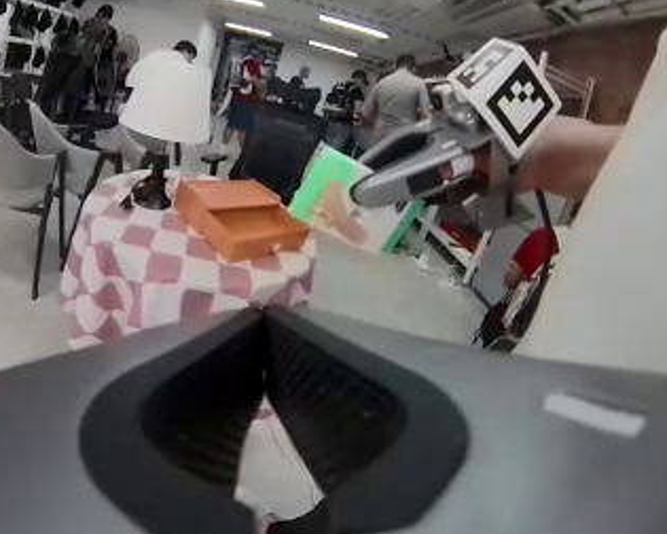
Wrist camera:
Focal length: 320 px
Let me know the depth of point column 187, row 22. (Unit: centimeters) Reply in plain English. The distance between the lens and point column 187, row 22 is 338 centimetres.
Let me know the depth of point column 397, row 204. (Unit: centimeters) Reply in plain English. Point column 397, row 204 has a depth from the camera of 30 centimetres.
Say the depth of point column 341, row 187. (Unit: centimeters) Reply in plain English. The depth of point column 341, row 187 is 29 centimetres.
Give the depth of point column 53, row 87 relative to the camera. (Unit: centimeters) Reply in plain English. Along the camera's viewing axis, point column 53, row 87 is 146 centimetres out.
